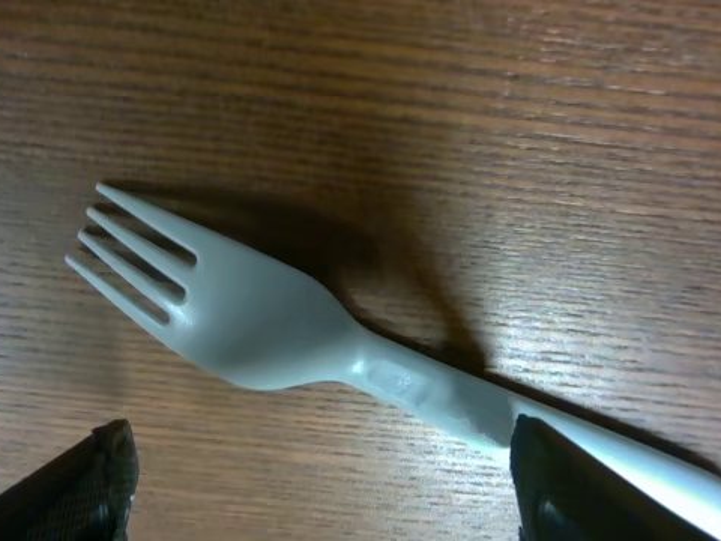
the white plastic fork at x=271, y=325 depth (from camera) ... 0.09 m
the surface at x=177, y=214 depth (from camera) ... 0.09 m
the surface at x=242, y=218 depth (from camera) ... 0.09 m
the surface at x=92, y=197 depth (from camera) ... 0.09 m
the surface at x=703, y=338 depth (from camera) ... 0.11 m
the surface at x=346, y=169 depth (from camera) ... 0.09 m
